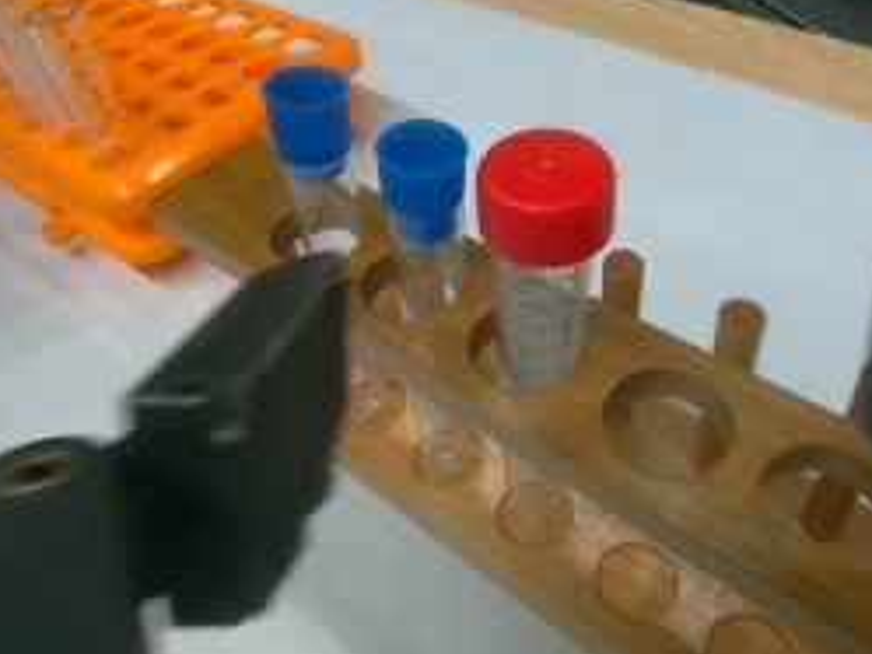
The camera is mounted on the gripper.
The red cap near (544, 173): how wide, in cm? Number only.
1.9
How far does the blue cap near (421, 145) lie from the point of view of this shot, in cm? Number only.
13.5
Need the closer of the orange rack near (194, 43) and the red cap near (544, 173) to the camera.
red cap
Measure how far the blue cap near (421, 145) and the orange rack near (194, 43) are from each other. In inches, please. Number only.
9.6
